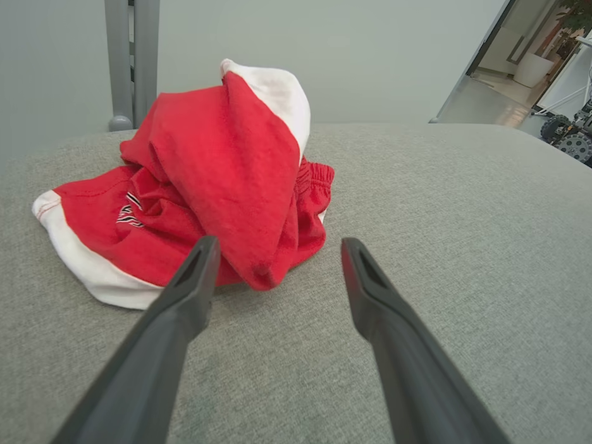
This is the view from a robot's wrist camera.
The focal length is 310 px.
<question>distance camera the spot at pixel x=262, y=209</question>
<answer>15.2 centimeters</answer>
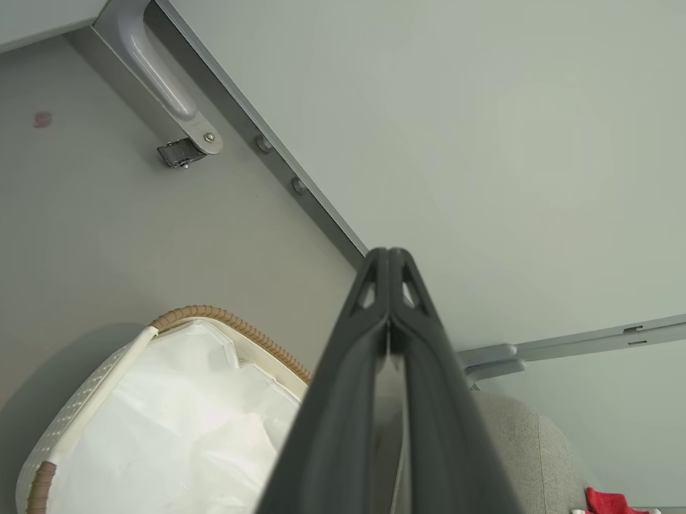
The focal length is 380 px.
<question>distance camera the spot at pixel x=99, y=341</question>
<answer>44.9 centimeters</answer>
